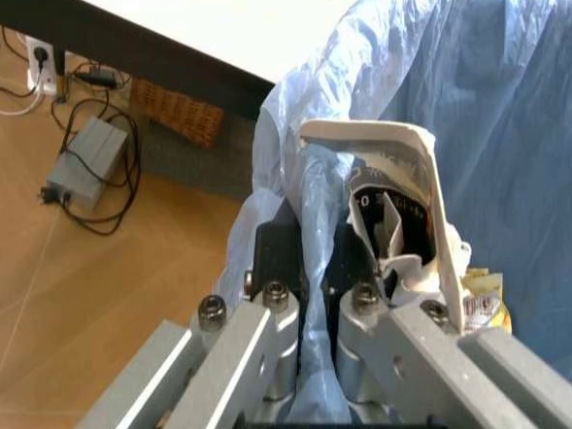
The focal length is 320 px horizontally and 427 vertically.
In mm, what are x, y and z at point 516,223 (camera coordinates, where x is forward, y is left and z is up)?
(206, -149, -4)

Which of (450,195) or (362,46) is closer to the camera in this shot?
(362,46)

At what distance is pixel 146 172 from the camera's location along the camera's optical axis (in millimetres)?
1088

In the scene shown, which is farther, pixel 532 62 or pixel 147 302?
pixel 147 302

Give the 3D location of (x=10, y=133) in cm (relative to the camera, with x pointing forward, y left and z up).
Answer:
(93.9, 85.8, 18.9)

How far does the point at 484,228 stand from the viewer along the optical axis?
21.7 cm

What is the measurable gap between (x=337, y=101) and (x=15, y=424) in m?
0.878

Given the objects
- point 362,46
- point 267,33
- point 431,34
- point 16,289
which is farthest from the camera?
point 16,289

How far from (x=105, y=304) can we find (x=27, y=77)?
0.720 meters

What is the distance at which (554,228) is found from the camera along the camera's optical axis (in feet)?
0.641

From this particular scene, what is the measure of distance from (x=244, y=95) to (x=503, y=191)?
188 mm

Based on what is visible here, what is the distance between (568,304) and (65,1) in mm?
356

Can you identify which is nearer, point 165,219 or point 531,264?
point 531,264

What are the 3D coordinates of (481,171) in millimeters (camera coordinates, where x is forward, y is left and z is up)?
(200, -123, 20)

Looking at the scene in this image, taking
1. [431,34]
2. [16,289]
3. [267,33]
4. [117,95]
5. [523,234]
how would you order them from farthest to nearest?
1. [117,95]
2. [16,289]
3. [267,33]
4. [523,234]
5. [431,34]

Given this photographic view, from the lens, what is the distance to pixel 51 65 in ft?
3.271

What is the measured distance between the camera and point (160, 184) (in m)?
1.092

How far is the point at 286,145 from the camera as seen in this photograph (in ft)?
0.395

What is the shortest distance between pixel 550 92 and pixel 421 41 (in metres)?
0.073

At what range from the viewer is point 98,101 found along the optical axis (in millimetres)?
1143

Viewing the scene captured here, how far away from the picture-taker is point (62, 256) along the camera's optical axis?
84.0cm

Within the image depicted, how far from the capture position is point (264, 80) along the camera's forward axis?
0.241m

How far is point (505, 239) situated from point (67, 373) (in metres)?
0.886
